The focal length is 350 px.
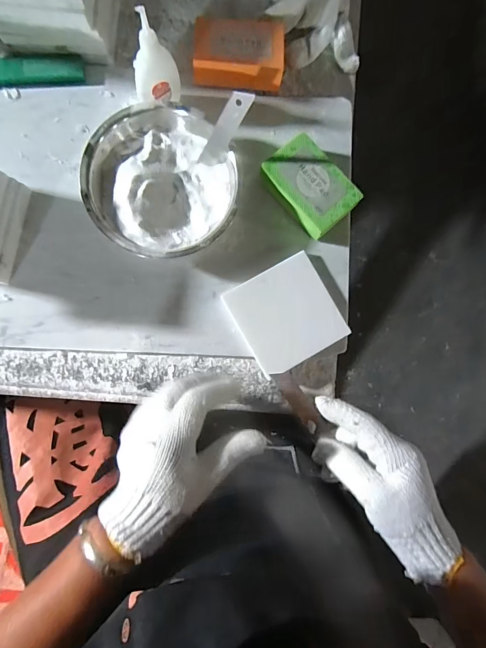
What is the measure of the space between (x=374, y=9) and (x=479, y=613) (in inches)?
74.84

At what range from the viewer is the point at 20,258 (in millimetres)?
368

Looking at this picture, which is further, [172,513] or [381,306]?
[381,306]

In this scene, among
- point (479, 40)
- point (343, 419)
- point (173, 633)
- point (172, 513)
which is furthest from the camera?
point (479, 40)

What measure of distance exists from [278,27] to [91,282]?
1.078 ft

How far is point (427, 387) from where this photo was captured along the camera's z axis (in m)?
1.265

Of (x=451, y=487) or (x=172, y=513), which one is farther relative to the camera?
(x=451, y=487)

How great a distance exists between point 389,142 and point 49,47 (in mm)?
1215

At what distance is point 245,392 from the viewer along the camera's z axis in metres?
0.379

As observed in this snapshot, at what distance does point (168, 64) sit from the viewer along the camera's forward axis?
333mm

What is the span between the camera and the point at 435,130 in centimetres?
121.4

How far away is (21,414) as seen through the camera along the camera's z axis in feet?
1.577

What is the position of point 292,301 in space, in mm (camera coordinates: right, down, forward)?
(51, -24, 368)

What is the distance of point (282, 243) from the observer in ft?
1.255

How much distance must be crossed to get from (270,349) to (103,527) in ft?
0.691

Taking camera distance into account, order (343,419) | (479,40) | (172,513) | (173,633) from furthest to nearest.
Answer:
(479,40) → (343,419) → (172,513) → (173,633)

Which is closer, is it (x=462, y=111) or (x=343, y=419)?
(x=343, y=419)

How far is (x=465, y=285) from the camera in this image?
4.257 feet

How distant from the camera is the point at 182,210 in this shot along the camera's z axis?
1.182ft

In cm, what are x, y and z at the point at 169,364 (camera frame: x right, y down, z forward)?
(-7.7, 4.3, 37.6)

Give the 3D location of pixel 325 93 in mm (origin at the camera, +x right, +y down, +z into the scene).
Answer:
(95, -267, 410)

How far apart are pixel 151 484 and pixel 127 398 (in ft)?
0.419

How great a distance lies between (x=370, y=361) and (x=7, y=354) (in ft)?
3.601
